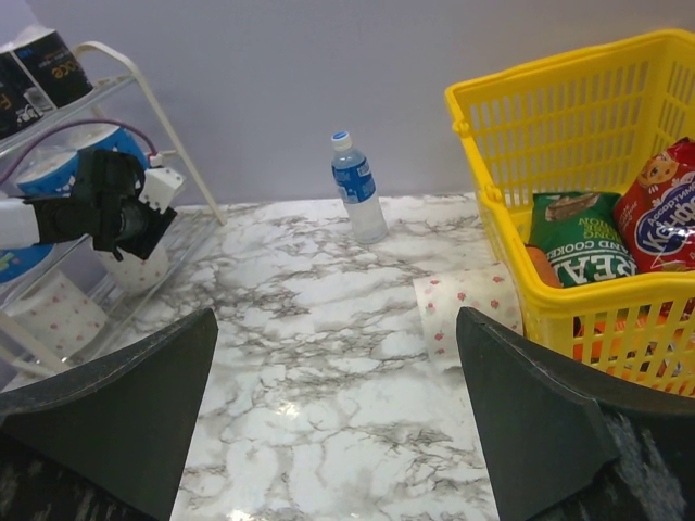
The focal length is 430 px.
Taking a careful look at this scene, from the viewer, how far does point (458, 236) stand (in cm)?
74.9

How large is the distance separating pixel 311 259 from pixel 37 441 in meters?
0.747

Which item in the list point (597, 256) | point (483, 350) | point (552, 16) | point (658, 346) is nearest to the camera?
point (483, 350)

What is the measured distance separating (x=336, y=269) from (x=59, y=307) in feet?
1.543

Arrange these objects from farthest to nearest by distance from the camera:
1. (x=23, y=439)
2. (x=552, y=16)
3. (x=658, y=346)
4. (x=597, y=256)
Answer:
(x=552, y=16) > (x=597, y=256) > (x=658, y=346) > (x=23, y=439)

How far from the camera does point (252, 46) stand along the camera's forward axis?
775mm

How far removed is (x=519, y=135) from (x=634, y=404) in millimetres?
672

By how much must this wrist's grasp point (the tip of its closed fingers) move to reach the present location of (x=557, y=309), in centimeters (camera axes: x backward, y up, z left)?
(-16.0, -1.5, -15.7)

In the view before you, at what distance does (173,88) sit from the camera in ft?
2.915

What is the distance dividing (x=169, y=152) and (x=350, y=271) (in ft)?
1.511

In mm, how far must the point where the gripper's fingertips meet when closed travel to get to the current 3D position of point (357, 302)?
549

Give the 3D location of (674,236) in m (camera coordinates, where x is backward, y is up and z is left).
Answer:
(-0.480, 0.031, -0.370)

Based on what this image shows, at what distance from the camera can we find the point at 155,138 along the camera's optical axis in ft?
3.267

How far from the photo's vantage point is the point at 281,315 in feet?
2.361

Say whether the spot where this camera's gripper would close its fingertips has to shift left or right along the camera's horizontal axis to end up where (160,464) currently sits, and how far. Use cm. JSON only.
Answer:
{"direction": "left", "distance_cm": 4.2}

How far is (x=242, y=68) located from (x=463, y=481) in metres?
0.775

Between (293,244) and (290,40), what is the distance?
374 mm

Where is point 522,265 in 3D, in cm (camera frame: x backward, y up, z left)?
(-33.1, -0.2, -13.4)

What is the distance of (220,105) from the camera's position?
0.883m

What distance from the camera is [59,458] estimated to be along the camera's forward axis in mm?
70

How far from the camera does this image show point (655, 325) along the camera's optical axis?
0.337 m

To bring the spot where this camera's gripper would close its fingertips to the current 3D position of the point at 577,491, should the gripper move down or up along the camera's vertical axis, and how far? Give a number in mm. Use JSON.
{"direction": "down", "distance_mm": 18}

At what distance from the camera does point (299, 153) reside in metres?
0.905

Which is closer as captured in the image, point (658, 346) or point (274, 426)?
point (658, 346)

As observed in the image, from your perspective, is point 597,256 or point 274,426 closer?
point 597,256

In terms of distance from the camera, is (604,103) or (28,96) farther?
(28,96)

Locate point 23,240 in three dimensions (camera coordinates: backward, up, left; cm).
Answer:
(-49.7, 2.7, 38.6)
